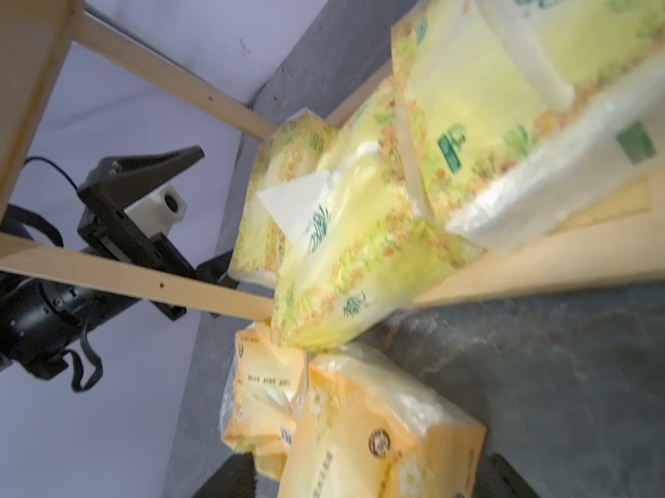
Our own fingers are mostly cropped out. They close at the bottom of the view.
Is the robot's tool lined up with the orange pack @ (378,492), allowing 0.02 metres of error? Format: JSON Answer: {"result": false}
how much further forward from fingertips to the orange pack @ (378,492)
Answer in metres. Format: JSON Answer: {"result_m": 0.029}
